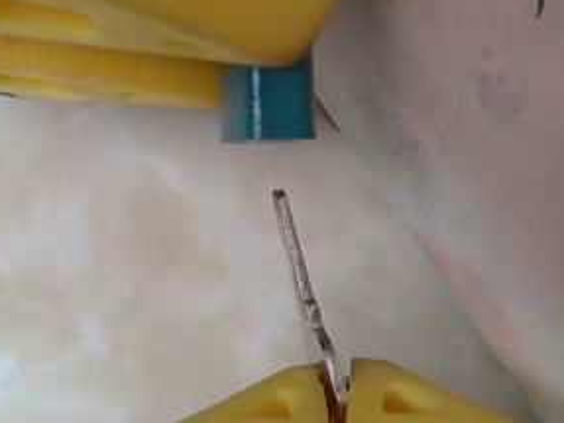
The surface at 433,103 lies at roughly 9.8 centimetres from the camera.
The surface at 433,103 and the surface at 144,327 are 8.4 centimetres apart.
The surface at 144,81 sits 9.7 centimetres from the camera.
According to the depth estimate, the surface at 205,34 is 7.0 centimetres from the camera.
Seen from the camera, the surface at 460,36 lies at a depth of 8.4 centimetres.
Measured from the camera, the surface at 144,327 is 15.8 centimetres away.
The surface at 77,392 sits 15.4 centimetres from the camera.
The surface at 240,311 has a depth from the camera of 15.7 centimetres.
